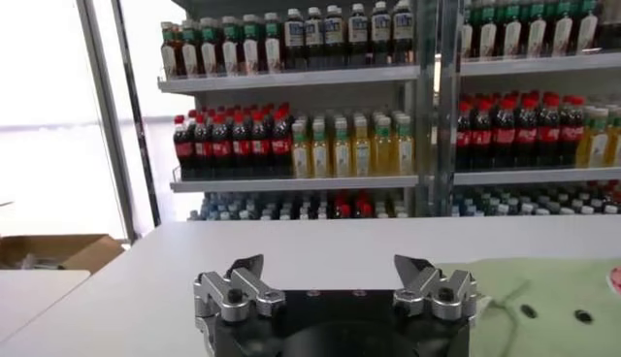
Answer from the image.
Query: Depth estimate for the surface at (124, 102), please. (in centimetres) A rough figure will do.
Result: It's about 181 centimetres away.
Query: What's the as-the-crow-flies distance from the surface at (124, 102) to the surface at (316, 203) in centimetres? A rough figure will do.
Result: 131 centimetres or so.
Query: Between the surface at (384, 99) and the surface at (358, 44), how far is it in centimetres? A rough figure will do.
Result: About 38 centimetres apart.
